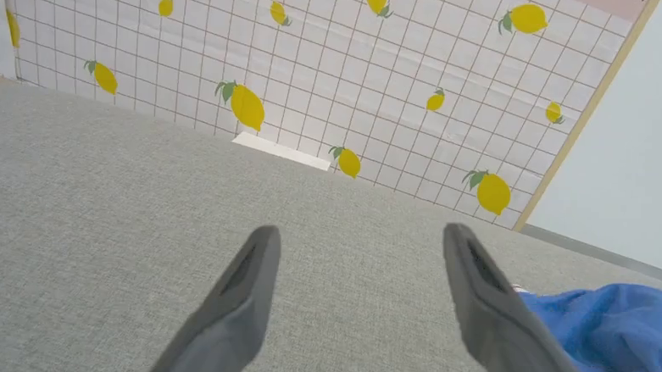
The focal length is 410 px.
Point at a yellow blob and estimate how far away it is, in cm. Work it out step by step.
Pixel: (103, 76)
Opposite edges: (92, 60), (115, 93)
Apparent span = √((115 - 92)² + (93 - 60)²) = 40 px
Real span ≈ 8.5 cm
Depth = focal length · real span / apparent span = 410 · 8.5 / 40 = 87.1 cm
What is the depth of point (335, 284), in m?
0.272
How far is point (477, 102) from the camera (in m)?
0.838
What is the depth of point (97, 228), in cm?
25.3
